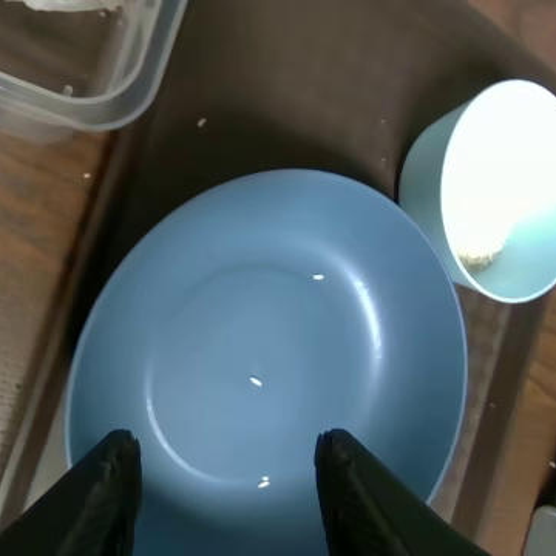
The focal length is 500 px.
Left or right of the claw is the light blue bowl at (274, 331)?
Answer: right
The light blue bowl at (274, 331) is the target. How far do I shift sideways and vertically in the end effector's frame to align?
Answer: right: 0.027 metres, then down: 0.071 metres
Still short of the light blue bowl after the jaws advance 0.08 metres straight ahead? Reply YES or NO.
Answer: YES
